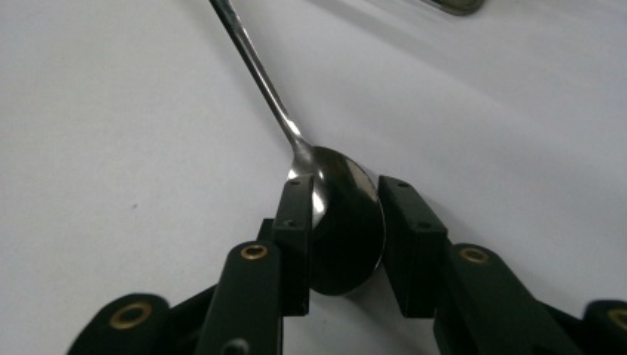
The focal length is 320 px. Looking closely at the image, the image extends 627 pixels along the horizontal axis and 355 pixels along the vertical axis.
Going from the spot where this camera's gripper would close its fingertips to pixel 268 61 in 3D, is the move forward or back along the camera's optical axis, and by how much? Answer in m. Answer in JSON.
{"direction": "forward", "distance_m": 0.030}

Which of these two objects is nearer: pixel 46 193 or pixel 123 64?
pixel 46 193

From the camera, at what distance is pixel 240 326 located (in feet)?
0.156

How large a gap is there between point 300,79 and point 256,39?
0.031m

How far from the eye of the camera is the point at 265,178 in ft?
0.392

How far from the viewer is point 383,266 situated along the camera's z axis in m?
0.087

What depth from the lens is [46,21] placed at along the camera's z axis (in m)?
0.162

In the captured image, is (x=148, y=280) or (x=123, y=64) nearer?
(x=148, y=280)

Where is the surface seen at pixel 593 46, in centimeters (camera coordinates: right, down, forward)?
(11.6, -5.4, 13.3)

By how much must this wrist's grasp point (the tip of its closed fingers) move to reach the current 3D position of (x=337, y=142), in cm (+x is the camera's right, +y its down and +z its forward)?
(0.1, -2.0, 1.4)

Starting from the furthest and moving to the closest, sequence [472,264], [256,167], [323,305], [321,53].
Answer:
[321,53]
[256,167]
[323,305]
[472,264]

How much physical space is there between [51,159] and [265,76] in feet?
0.312

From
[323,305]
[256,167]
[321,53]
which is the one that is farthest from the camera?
[321,53]

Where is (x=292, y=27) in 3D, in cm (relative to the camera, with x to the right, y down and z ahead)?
(-1.0, -6.9, 14.8)

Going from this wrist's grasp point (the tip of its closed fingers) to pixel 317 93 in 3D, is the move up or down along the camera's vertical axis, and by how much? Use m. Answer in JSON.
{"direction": "up", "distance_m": 0.042}

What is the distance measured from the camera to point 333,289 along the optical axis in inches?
3.49

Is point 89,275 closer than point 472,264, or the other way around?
point 472,264

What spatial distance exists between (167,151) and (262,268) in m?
0.087

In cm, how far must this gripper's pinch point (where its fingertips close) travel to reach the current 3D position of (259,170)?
3.2

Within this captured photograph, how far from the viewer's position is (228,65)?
140 mm

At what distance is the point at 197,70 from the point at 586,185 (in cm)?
15.9

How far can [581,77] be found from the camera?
128 mm

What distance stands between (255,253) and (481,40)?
13.5 centimetres

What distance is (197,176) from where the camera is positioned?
12.2 cm

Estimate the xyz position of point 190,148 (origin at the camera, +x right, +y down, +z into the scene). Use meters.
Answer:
(-0.049, -0.011, 0.127)

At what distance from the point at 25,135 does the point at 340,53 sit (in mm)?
141

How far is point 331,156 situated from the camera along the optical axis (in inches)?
3.64
